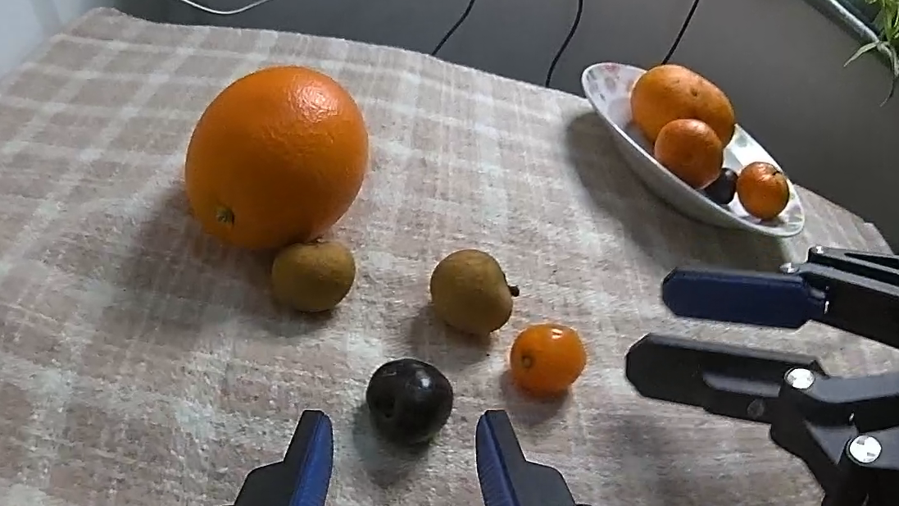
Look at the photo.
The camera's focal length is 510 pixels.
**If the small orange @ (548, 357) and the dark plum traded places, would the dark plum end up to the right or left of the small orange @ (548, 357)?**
right

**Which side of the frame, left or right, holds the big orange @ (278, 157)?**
left

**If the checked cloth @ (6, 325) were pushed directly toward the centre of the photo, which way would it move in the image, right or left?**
right

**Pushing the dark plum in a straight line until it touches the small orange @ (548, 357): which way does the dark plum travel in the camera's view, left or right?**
right

